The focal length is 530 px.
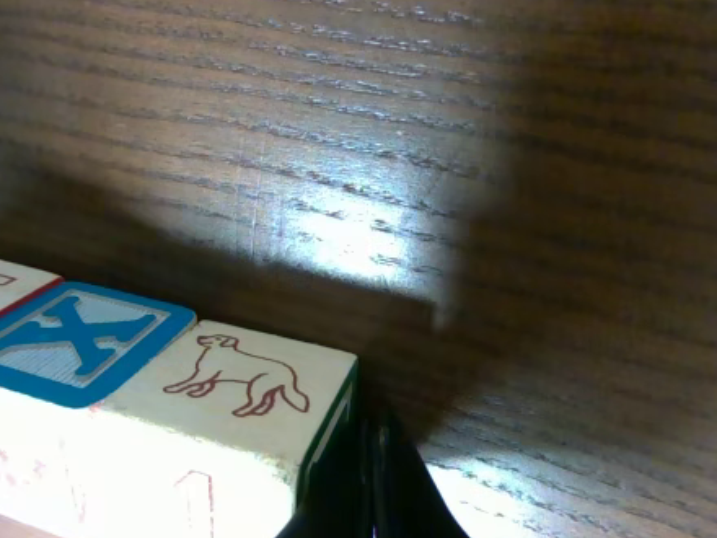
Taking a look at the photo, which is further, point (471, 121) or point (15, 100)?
point (15, 100)

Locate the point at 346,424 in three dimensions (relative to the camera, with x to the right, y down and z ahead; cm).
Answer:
(-0.2, 2.6, 8.7)

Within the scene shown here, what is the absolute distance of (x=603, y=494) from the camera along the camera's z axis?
3.37 inches

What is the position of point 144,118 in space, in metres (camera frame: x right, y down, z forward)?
(-0.036, -0.025, 0.089)

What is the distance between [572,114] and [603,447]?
2.02 inches

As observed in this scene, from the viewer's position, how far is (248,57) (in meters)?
0.079

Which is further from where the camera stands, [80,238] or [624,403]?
[80,238]

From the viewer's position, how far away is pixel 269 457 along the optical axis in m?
0.072

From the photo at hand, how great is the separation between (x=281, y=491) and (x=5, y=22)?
3.58 inches

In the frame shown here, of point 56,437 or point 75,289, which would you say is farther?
point 75,289

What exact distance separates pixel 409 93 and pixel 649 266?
1.59 inches

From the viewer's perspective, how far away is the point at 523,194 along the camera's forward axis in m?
0.073

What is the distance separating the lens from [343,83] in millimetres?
76

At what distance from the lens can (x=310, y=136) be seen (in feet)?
0.264

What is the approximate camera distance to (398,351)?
0.290ft

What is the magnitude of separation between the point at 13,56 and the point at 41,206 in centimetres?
2.7

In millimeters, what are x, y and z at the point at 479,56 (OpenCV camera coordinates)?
(16, -28, 69)

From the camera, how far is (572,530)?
90 millimetres

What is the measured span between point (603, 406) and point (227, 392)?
5.8 centimetres

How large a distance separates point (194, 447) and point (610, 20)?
0.253 ft

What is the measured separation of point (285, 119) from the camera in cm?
8.0
